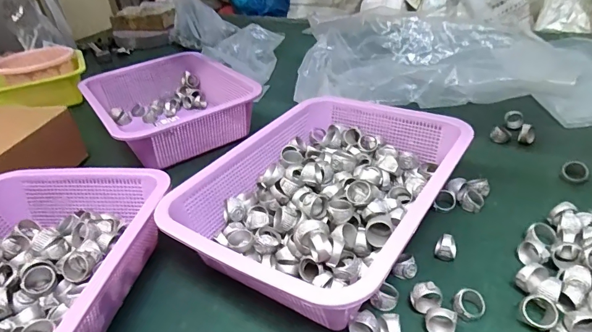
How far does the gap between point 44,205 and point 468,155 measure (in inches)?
20.71

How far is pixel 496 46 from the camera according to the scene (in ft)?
2.526

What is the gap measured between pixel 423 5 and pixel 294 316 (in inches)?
56.81

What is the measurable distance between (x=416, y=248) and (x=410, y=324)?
3.55 inches

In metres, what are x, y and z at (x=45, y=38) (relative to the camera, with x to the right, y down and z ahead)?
(-0.621, -0.316, 1.018)

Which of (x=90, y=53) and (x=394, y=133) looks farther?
(x=90, y=53)

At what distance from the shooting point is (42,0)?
102.1 cm

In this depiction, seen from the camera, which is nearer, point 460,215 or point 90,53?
point 460,215

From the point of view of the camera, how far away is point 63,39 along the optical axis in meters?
1.099

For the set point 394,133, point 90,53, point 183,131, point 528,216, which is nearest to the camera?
point 528,216

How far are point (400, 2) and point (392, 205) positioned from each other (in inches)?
55.62

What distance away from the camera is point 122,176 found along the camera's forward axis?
1.466 ft

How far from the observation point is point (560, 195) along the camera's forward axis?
0.464m

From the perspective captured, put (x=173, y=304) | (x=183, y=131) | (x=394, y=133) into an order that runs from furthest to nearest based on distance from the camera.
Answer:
(x=183, y=131), (x=394, y=133), (x=173, y=304)

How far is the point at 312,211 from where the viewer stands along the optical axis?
1.319ft

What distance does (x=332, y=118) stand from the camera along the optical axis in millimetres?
555

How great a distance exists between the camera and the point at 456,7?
142.6 centimetres

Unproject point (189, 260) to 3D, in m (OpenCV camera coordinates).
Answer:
(-0.108, 0.095, 0.415)

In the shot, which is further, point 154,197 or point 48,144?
point 48,144

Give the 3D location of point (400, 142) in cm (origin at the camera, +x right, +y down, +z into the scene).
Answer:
(13.0, -3.0, 51.1)

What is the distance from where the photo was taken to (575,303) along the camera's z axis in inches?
12.78

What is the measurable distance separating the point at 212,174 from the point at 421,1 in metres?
1.377

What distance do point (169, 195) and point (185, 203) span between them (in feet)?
0.056
